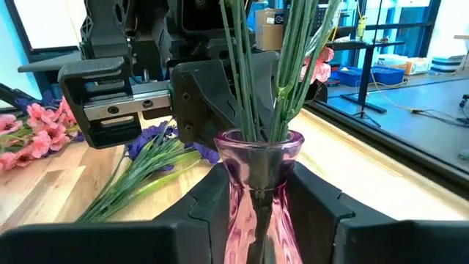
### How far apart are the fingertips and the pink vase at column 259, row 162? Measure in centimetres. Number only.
2.4

